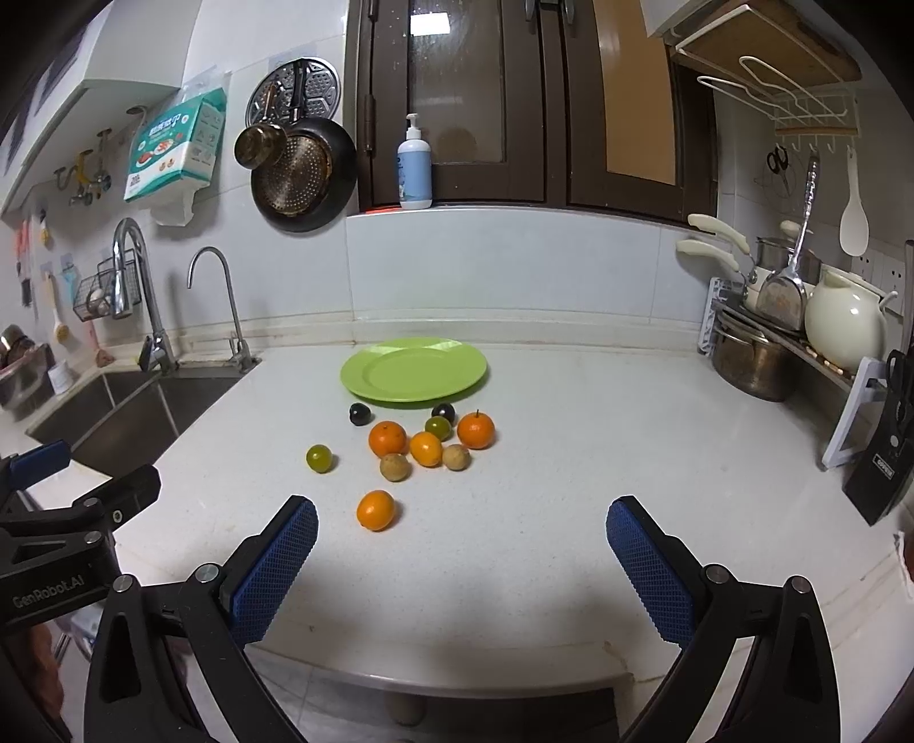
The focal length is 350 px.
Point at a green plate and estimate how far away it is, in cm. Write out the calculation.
Pixel: (414, 371)
Endpoints: (340, 374), (487, 368)
Span in pixels = sqrt((487 - 340)^2 + (374 - 368)^2) = 147 px
Physical span ≈ 21.4 cm
Depth = focal length * physical span / span in pixels = 350 * 21.4 / 147 = 51.0 cm
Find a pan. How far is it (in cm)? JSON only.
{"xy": [302, 171], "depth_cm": 46.2}
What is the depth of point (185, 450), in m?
0.35
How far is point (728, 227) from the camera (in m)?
0.42
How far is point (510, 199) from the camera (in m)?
0.58
